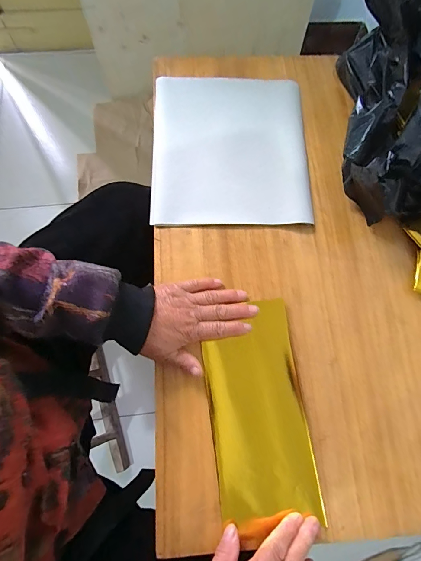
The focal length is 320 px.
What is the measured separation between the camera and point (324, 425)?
366mm

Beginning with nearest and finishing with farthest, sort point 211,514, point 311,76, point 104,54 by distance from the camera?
1. point 211,514
2. point 311,76
3. point 104,54

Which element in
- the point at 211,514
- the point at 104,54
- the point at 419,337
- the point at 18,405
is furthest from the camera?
the point at 104,54

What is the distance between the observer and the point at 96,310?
322 millimetres

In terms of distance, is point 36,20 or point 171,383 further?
point 36,20

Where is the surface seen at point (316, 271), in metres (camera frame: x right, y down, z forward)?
(0.141, -0.011, 0.419)

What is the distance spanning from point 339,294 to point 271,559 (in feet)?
0.94

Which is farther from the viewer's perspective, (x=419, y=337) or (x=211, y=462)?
(x=419, y=337)

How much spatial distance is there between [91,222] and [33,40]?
38.36 inches

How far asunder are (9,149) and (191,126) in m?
0.89

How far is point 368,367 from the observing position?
385mm

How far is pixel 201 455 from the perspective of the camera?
1.194 ft

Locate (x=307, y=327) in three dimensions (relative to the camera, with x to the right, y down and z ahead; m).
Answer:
(0.124, 0.059, 0.399)

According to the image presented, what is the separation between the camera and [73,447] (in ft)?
1.15

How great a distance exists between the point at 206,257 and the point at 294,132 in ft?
0.79

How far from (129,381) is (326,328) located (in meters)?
0.58

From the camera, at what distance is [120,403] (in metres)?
0.81

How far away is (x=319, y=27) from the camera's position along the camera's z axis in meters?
1.00

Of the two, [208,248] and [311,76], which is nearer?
[208,248]

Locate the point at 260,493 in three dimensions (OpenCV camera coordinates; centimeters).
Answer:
(5.7, 23.1, 35.0)

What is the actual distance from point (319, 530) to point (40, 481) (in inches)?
11.25

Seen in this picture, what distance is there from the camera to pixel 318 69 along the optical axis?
52.4cm

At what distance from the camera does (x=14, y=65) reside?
1039 mm
